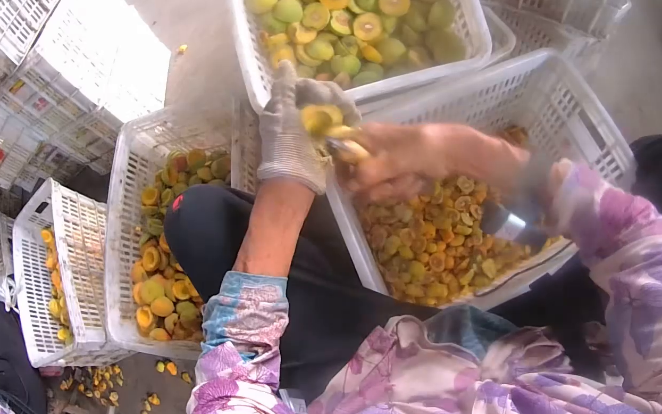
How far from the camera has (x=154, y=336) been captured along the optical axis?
0.607 metres

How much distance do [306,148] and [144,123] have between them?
55.8cm

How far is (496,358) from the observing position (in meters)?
0.288

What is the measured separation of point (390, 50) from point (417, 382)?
0.467m

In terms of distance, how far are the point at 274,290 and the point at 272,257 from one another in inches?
1.32

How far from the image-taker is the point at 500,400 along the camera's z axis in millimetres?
186

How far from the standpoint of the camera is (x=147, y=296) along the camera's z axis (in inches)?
24.37

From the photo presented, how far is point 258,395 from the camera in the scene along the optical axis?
263mm

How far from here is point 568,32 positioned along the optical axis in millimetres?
460

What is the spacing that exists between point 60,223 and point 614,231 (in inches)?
42.73

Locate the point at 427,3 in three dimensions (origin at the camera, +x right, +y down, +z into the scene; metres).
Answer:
(0.148, -0.311, 0.419)

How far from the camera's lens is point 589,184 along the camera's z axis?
0.240m

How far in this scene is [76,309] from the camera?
59.2 centimetres

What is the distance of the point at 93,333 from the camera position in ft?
2.001

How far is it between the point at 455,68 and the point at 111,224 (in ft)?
2.402

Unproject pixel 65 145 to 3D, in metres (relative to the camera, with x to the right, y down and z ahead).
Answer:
(-0.926, -0.169, 0.846)

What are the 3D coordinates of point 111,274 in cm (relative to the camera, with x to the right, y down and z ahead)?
(-46.7, 16.0, 57.7)
